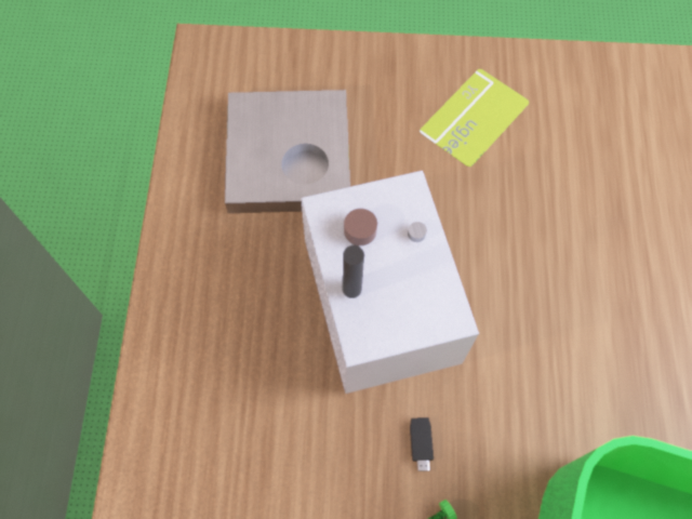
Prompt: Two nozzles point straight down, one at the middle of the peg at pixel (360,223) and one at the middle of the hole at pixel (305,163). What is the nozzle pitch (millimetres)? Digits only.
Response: 94

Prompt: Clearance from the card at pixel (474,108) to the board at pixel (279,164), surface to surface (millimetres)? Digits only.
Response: 61

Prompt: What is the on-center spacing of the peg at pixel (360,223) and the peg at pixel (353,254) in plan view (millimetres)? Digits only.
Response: 43

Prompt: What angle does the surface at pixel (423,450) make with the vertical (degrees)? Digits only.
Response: 90

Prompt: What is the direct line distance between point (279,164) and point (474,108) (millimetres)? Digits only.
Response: 176

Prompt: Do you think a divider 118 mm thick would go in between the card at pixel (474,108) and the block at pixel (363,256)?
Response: No

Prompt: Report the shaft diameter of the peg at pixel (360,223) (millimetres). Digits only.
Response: 23

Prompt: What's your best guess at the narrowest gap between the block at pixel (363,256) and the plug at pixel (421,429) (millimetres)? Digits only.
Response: 30

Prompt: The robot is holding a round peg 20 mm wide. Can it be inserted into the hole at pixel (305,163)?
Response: Yes

